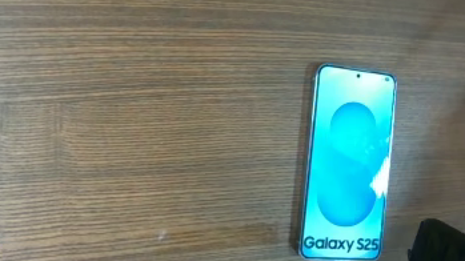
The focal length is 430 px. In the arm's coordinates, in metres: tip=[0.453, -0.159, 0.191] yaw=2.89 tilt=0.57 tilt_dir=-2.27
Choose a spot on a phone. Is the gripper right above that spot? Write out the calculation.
Phone: pixel (352, 124)
Going straight down, the gripper lands at: (123, 155)
Offset right in the picture ≈ 0.171 m
Offset up in the picture ≈ 0.021 m
Picture right, in the arm's axes = (cos(yaw), sin(yaw)) = (cos(2.89), sin(2.89)) = (-0.969, 0.249)
Picture up, in the arm's axes = (-sin(yaw), cos(yaw)) = (-0.249, -0.969)
Move = offset right × picture right + offset up × picture up = 0.171 × (-0.969, 0.249) + 0.021 × (-0.249, -0.969) = (-0.171, 0.022) m
Target = tip + move = (0.453, -0.159) + (-0.171, 0.022) = (0.282, -0.137) m
Distance to move = √((-0.171)² + 0.022²) = 0.172 m
Lined up (within 0.02 m)? 0.172 ≥ 0.02, so no
